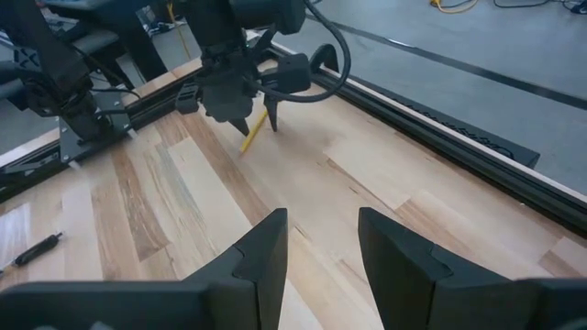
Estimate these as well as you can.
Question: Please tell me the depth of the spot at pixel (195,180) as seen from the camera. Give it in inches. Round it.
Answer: Maybe 17 in.

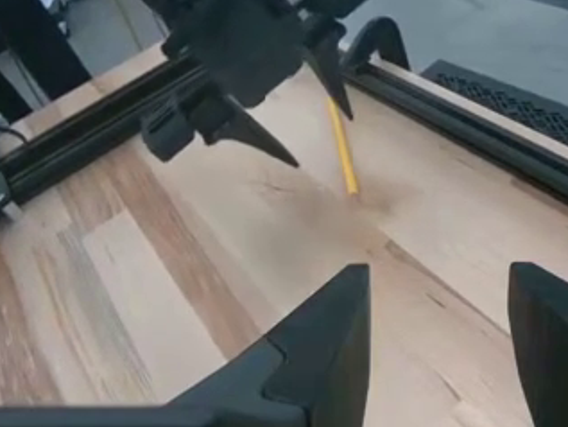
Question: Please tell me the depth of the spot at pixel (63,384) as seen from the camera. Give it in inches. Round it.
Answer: Maybe 16 in.

